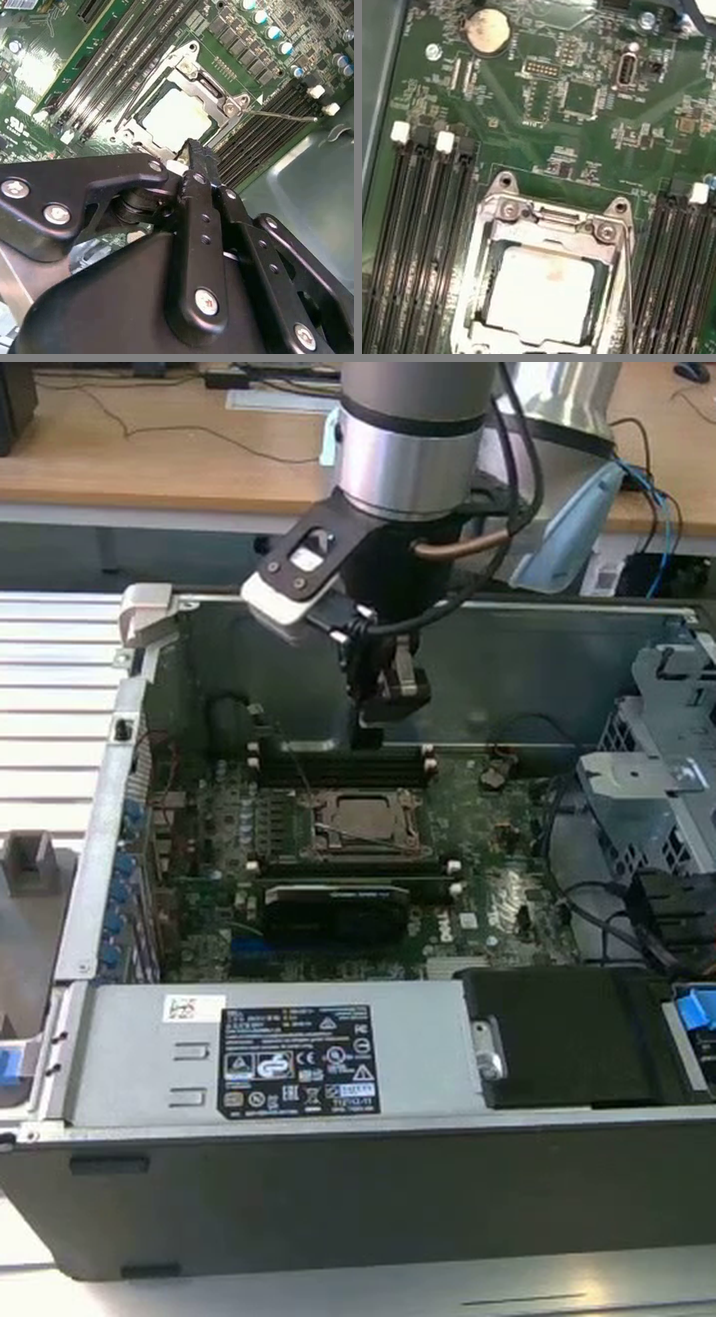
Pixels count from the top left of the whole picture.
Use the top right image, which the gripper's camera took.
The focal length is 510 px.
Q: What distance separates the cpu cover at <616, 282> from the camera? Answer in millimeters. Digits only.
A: 242
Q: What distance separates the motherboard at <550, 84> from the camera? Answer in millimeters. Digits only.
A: 240
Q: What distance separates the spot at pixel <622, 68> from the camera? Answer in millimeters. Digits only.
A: 229
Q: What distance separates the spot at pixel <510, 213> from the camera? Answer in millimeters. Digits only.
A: 236
